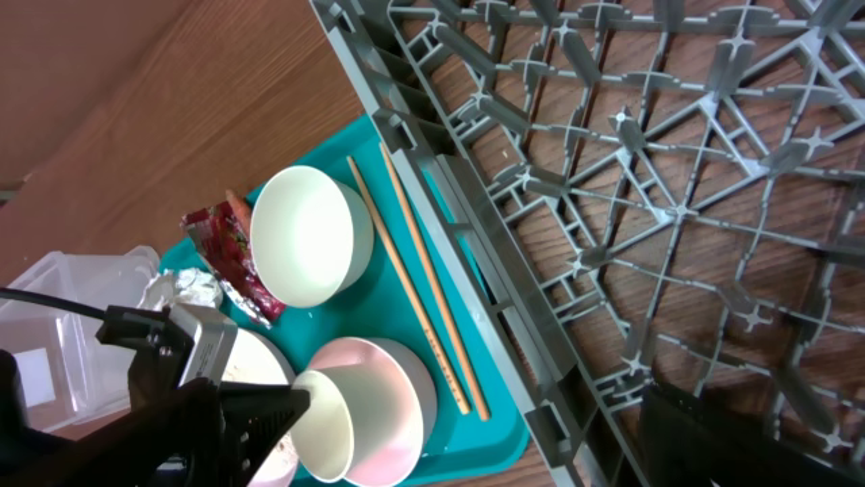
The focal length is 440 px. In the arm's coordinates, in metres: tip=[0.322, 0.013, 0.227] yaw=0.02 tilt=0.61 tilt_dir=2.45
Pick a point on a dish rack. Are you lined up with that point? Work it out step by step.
Dish rack: pixel (658, 180)
Where the gripper would land if it went straight down: (588, 281)
Error right in the image ≈ 0.040 m
Error up in the image ≈ 0.064 m
Image right, in the arm's axes = (cos(yaw), sin(yaw)) = (cos(0.02), sin(0.02)) = (1.000, 0.020)
Image up, in the arm's axes = (-sin(yaw), cos(yaw)) = (-0.020, 1.000)
Move = error right × image right + error up × image up = 0.040 × (1.000, 0.020) + 0.064 × (-0.020, 1.000) = (0.039, 0.065) m
Goal = tip + move = (0.322, 0.013) + (0.039, 0.065) = (0.361, 0.078) m
Distance to move = √(0.039² + 0.065²) = 0.076 m
Lined up (within 0.02 m)? 0.076 ≥ 0.02, so no
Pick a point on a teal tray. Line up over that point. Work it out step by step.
Teal tray: pixel (473, 448)
Where the gripper would land if it went straight down: (588, 281)
Error right in the image ≈ -0.086 m
Error up in the image ≈ -0.142 m
Image right, in the arm's axes = (cos(yaw), sin(yaw)) = (cos(0.02), sin(0.02)) = (1.000, 0.020)
Image up, in the arm's axes = (-sin(yaw), cos(yaw)) = (-0.020, 1.000)
Move = error right × image right + error up × image up = -0.086 × (1.000, 0.020) + (-0.142) × (-0.020, 1.000) = (-0.083, -0.144) m
Goal = tip + move = (0.322, 0.013) + (-0.083, -0.144) = (0.239, -0.131) m
Distance to move = √((-0.083)² + (-0.144)²) = 0.166 m
Lined up before the move (within 0.02 m)? 0.166 ≥ 0.02, so no
